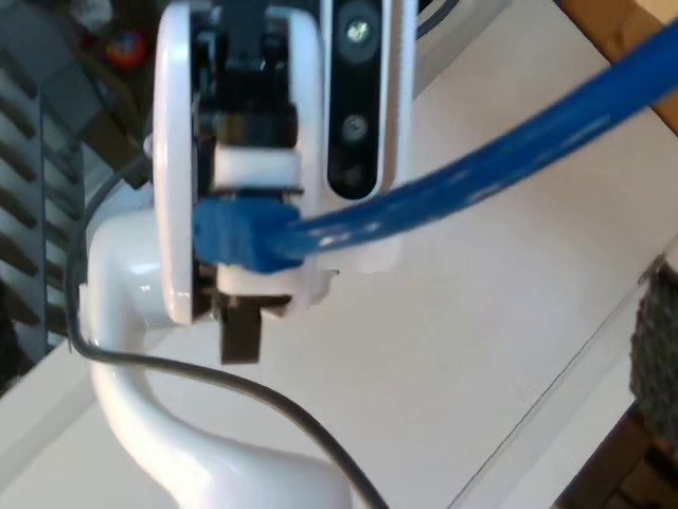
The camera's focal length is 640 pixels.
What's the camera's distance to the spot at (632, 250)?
Around 161.0 centimeters.

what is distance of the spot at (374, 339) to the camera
About 147.5 centimeters.

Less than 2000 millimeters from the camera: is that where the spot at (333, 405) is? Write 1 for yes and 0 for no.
1

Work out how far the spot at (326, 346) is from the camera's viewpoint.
Somewhere near 146.4 centimeters.

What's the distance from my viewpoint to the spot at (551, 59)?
It's 178.6 centimeters away.

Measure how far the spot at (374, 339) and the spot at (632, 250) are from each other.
Close to 69.0 centimeters.

